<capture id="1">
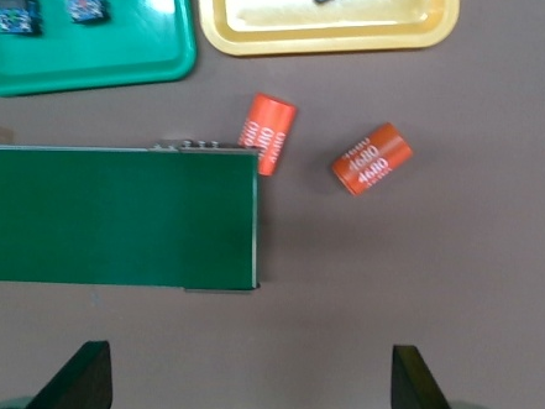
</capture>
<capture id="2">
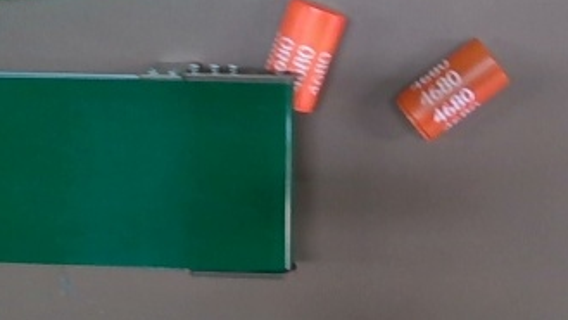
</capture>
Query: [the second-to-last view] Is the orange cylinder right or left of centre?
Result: right
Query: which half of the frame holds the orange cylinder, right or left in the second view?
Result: right
